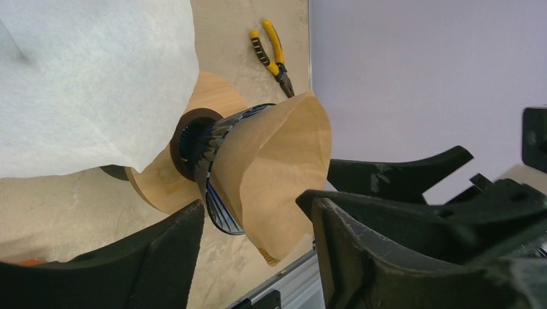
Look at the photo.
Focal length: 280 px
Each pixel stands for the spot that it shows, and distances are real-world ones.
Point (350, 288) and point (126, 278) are 6.4 cm apart.
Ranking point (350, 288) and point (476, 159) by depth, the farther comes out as point (476, 159).
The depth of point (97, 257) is 7.3 cm.
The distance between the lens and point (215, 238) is 41.9 cm.
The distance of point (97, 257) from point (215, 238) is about 36.3 cm.
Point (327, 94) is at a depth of 63.0 cm.
